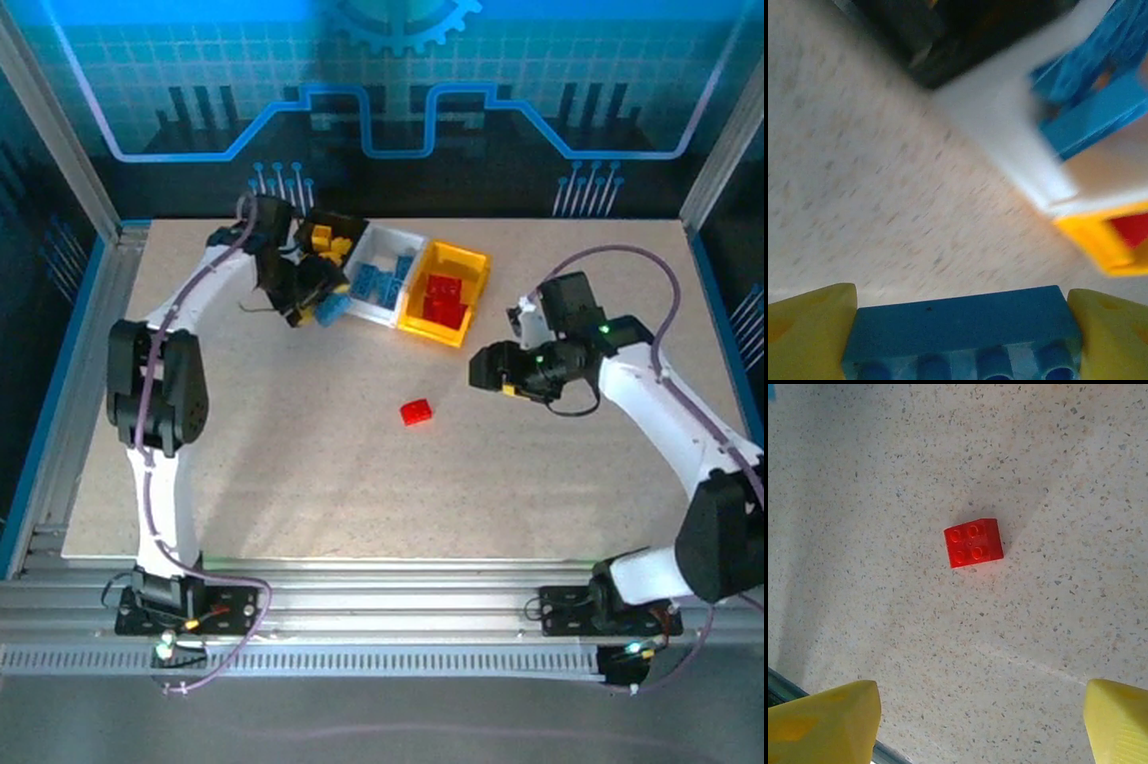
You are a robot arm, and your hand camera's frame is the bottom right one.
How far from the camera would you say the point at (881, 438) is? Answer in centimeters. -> 30.6
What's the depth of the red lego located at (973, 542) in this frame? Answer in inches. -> 9.4
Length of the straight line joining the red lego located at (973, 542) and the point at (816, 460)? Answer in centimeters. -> 24.3
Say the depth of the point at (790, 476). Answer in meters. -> 0.407
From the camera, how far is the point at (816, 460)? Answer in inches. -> 14.6
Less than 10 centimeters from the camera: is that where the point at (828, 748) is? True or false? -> True.
